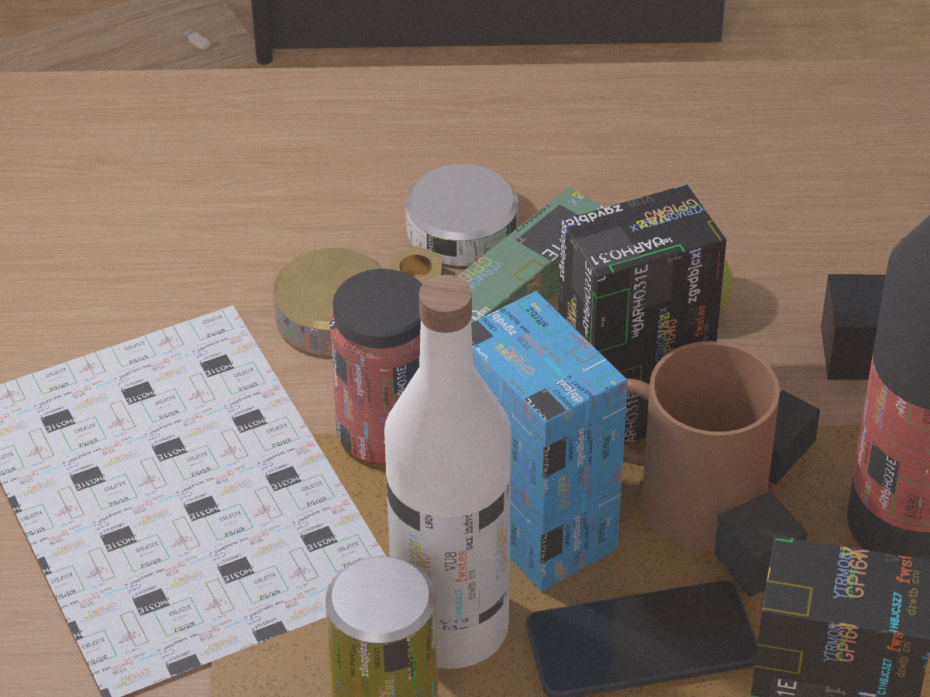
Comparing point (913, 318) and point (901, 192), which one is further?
point (901, 192)

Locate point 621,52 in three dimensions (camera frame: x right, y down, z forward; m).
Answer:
(0.201, -0.381, 3.141)

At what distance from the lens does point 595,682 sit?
1552mm

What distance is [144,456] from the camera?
5.578 feet

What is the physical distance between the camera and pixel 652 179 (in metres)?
1.904

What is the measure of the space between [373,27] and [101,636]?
1.650 meters

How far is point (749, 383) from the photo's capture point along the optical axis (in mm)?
1624

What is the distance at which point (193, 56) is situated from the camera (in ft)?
10.256

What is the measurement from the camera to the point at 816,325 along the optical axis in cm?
179.1

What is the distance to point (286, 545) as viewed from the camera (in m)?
1.643

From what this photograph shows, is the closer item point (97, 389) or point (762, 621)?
point (762, 621)

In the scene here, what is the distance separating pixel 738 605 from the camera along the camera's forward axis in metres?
1.595

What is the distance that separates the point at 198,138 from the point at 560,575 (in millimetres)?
532

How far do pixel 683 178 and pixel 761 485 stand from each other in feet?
1.197

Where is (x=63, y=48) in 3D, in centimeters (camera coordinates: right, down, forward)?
(-51.5, -38.6, 313.8)

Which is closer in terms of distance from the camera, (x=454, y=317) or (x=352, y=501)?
(x=454, y=317)

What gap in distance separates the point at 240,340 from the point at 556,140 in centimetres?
32.6
